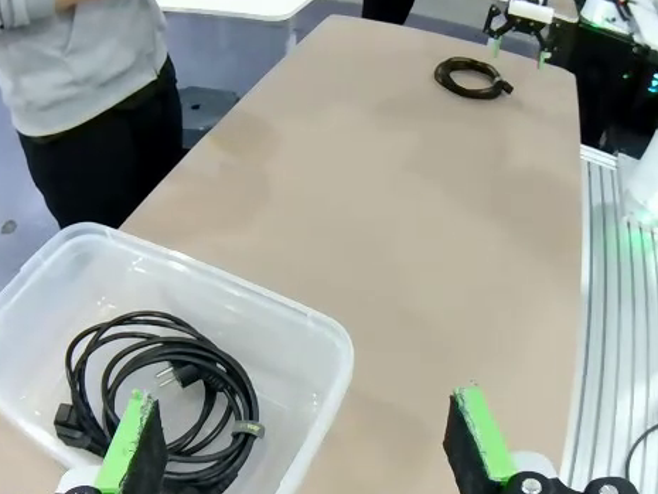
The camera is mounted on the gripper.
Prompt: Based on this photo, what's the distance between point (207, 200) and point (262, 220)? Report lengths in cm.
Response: about 8.7 centimetres

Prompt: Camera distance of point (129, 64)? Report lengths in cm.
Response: about 76.8 centimetres

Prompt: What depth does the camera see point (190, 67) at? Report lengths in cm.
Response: about 277.1 centimetres

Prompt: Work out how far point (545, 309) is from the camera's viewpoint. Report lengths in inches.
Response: about 23.2 inches

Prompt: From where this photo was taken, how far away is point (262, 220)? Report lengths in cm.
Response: about 67.1 centimetres

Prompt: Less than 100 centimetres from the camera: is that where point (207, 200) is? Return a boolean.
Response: true

